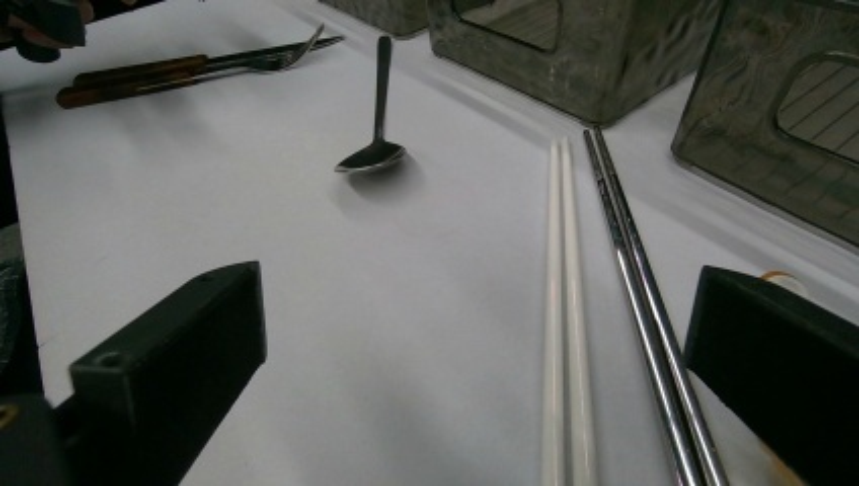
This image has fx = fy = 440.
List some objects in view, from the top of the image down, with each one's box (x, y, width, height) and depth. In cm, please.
transparent gray plastic bin: [673, 0, 186, 247], 16.1 cm
transparent gray plastic bin: [427, 0, 292, 124], 21.0 cm
fork with wooden handle: [57, 24, 267, 85], 32.6 cm
metal spoon: [334, 36, 71, 138], 22.2 cm
knife with wooden handle: [73, 36, 271, 51], 33.1 cm
metal chopstick: [585, 128, 142, 358], 12.4 cm
white chopstick: [541, 138, 57, 348], 12.9 cm

